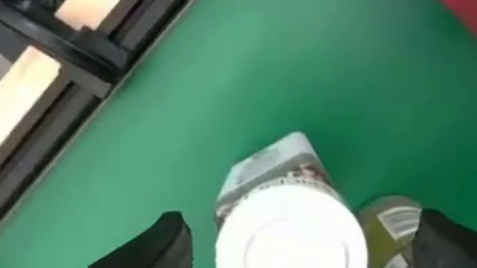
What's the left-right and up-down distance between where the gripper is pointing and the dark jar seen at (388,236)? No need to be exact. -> Right 4 centimeters, down 4 centimeters
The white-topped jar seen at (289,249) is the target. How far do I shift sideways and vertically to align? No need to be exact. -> Left 0 centimeters, down 2 centimeters
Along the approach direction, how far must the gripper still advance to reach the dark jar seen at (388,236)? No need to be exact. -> About 7 centimeters
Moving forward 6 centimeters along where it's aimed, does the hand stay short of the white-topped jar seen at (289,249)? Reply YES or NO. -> NO
